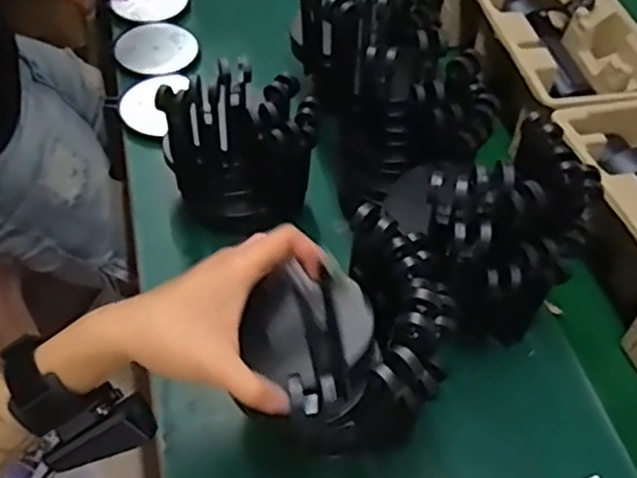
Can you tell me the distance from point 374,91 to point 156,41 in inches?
13.66

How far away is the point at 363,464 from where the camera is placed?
503 millimetres

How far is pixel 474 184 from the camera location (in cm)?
41.8

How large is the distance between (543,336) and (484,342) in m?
0.064

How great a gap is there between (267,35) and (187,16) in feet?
0.338

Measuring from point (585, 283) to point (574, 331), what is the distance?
0.044 metres

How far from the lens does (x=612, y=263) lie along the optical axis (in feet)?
1.980

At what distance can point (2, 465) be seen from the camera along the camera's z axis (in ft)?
1.339

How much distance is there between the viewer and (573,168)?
19.62 inches

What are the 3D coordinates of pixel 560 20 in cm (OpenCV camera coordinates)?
(25.9, -23.5, 76.1)

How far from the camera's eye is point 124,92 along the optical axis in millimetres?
748

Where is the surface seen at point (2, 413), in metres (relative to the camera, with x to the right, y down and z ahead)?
(-0.184, 0.102, 0.390)

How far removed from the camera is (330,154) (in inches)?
26.26

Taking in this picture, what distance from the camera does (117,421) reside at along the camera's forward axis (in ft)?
1.374

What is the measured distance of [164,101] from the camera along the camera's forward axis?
1.739 ft

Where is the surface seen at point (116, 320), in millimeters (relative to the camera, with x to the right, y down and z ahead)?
(-118, 47, 395)

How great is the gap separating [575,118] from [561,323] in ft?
0.595

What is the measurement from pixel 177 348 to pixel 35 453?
0.945 m
